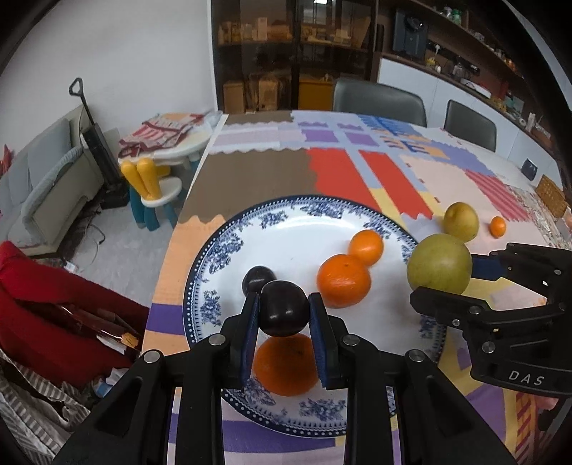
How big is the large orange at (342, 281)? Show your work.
Real size ≈ 3.7 cm
Edges: (335, 255), (350, 305)
Apparent size = sqrt((350 - 335)^2 + (305 - 255)^2) = 52 px
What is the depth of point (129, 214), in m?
1.308
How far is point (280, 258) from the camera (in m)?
0.189
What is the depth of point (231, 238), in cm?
19.4
